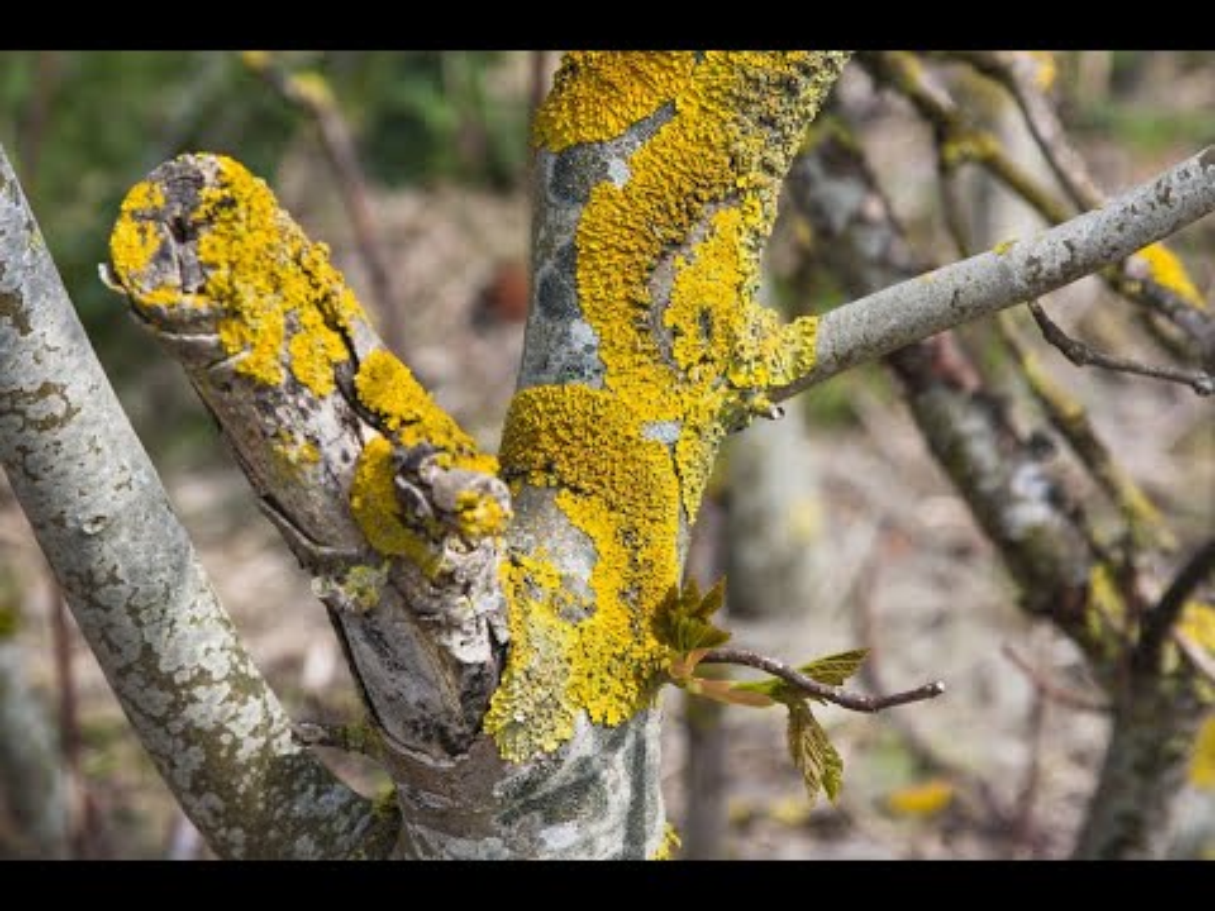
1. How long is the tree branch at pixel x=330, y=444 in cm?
about 17.4 centimetres
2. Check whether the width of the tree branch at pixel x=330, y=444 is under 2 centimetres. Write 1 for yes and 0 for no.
0
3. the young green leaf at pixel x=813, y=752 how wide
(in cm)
about 1.3 centimetres
